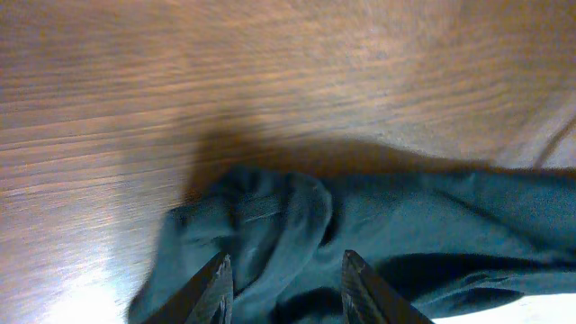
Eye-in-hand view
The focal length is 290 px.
tool tip to the dark cloth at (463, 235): 16 cm.
